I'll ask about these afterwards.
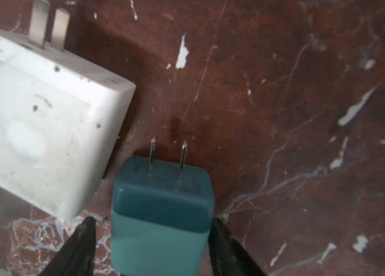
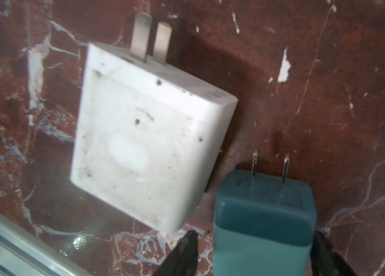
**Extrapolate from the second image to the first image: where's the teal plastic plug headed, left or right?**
left

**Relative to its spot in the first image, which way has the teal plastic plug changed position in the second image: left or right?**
right

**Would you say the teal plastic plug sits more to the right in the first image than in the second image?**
no

